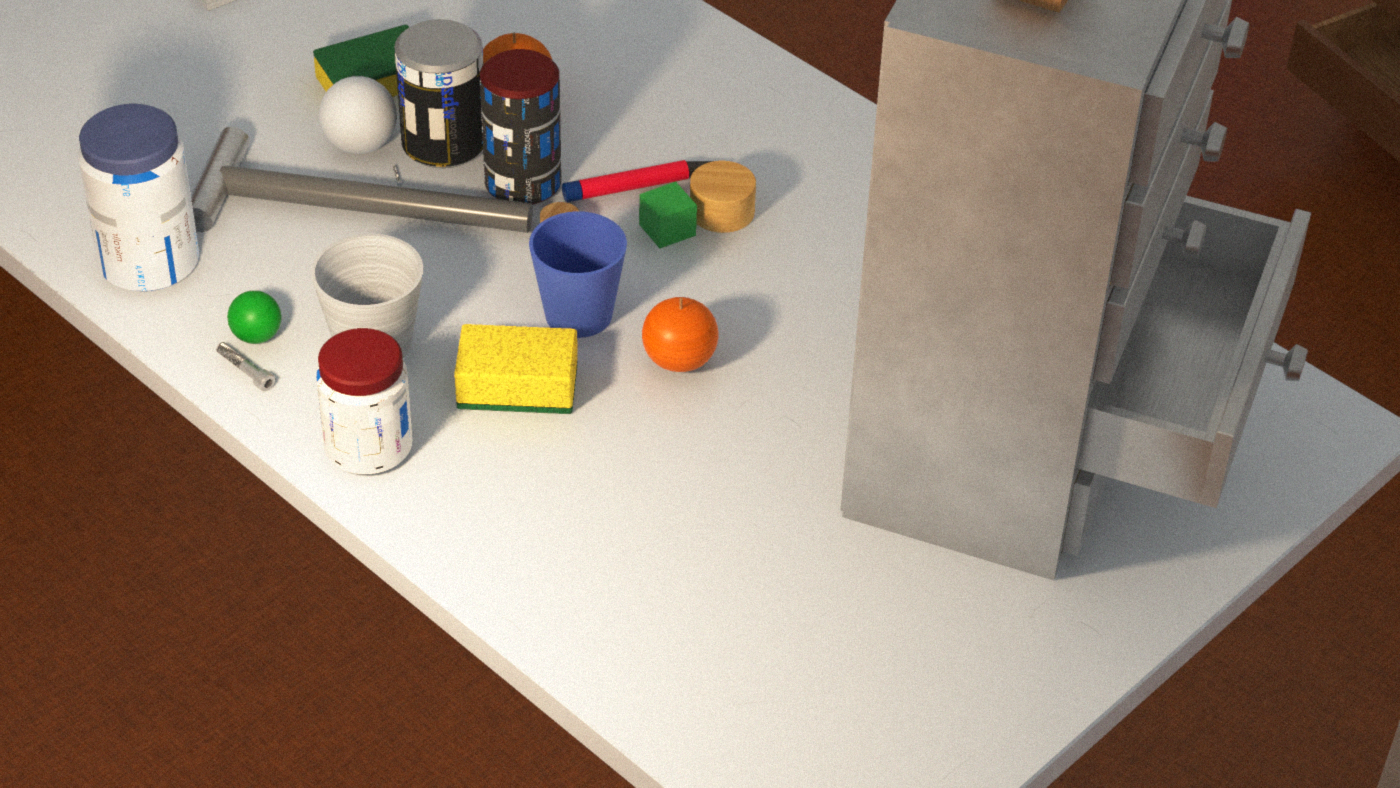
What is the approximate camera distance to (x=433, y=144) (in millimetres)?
2216

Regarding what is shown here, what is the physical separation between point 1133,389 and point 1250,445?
159mm

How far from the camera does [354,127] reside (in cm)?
220.5

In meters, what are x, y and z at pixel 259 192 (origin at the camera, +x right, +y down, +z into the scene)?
(-0.372, -0.170, 2.188)

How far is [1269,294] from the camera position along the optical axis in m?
1.885

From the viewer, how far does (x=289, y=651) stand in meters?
2.770

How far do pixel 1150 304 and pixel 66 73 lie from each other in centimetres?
99.9

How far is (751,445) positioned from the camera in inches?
79.01

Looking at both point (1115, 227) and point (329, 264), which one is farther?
point (329, 264)

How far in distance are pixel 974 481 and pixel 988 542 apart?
61 millimetres

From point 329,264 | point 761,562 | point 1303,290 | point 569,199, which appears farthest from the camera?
point 1303,290

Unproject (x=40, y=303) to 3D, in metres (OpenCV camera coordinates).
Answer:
(-0.804, -0.110, 3.154)

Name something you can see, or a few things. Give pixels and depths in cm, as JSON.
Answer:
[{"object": "can", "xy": [440, 92], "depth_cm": 217.7}, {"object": "cup", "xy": [369, 285], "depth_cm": 208.0}]

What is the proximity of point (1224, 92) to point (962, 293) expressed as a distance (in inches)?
73.37

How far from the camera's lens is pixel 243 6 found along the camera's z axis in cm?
240.1

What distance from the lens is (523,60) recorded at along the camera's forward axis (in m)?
2.151

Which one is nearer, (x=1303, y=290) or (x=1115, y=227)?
(x=1115, y=227)

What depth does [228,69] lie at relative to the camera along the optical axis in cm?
233.2
